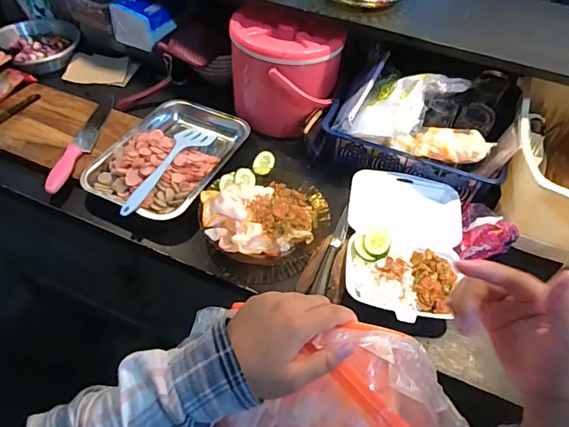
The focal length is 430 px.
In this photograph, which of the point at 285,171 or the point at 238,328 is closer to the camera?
the point at 238,328

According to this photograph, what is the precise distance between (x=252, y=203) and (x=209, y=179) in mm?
93

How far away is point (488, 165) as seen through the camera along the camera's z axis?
0.745m

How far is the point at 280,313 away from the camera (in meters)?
0.350

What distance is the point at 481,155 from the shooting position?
2.386ft

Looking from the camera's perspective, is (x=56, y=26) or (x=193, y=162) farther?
(x=56, y=26)

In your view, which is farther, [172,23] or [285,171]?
[172,23]

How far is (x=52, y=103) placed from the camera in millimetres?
902

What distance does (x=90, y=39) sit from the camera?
42.26 inches

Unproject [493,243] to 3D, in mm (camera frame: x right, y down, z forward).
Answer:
(341, 48, 700)

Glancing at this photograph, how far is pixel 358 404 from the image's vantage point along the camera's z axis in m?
0.371

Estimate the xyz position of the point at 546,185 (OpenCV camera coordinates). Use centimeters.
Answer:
(40.0, -4.3, 65.3)

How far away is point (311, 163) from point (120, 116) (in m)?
0.415

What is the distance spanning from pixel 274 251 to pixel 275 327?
1.146 feet

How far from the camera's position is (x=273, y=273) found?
68.9 centimetres

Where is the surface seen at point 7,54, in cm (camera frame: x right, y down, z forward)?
(-61.3, -35.2, 94.8)

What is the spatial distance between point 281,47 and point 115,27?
40.4 centimetres

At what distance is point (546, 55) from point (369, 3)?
1.001 feet

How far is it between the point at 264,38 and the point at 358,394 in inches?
25.49

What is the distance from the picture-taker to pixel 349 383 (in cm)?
37.8

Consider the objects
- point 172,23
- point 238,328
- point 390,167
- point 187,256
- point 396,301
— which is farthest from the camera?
point 172,23

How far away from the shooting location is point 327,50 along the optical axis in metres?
0.776

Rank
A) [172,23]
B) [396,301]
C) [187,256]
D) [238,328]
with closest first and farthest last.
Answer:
[238,328]
[396,301]
[187,256]
[172,23]
